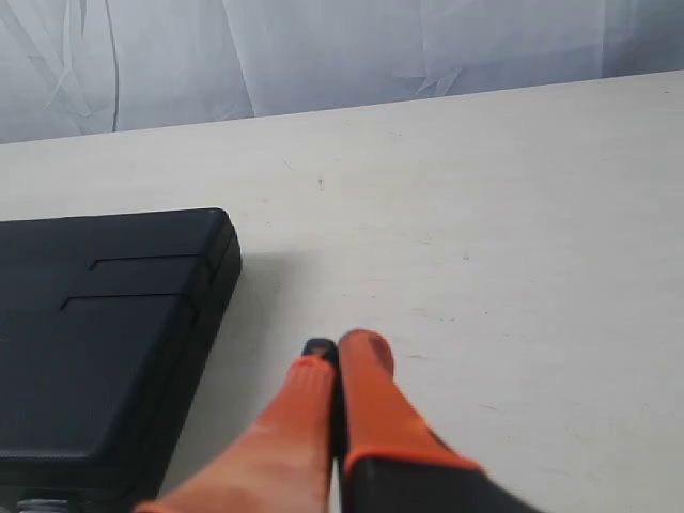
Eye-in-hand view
Q1. What's the camera's distance to the tool case at x=96, y=332?
A1. 29.7 centimeters.

Q2. Side offset from my fingertips to the tool case at x=96, y=332?
A2. Left 13.4 centimeters.

